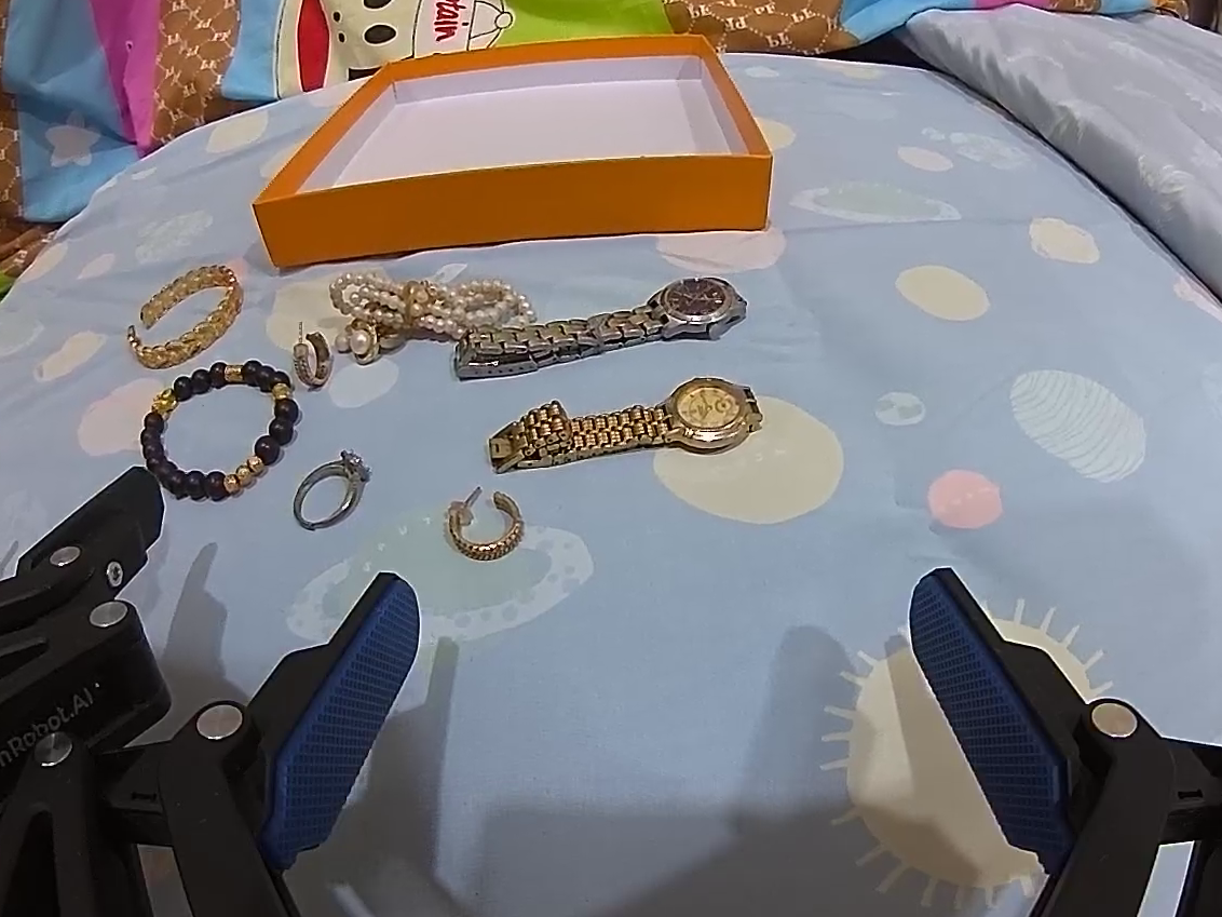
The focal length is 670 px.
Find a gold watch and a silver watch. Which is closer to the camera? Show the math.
Gold watch: at (708, 415), depth: about 18.0 cm
Silver watch: at (696, 308), depth: about 21.2 cm
Depths: 18.0 < 21.2
Closer to the camera: gold watch
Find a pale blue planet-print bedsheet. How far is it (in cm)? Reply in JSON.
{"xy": [666, 820], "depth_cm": 11.0}
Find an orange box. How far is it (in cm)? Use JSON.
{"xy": [594, 137], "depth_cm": 33.0}
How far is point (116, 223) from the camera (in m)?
0.310
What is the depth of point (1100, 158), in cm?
29.1
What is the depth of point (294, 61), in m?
0.472
